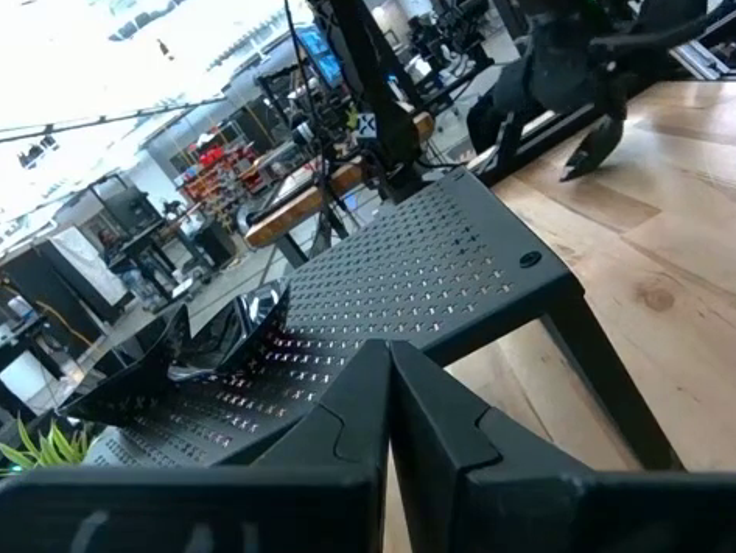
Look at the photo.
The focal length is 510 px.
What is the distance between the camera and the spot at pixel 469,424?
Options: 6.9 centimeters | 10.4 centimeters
6.9 centimeters
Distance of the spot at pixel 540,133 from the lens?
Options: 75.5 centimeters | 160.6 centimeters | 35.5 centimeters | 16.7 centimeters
75.5 centimeters
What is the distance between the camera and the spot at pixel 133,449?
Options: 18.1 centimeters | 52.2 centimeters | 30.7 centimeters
30.7 centimeters
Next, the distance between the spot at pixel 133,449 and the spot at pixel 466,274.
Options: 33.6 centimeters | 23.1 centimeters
23.1 centimeters
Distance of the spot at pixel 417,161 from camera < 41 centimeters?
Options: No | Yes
No
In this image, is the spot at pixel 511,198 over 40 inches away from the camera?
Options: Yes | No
No
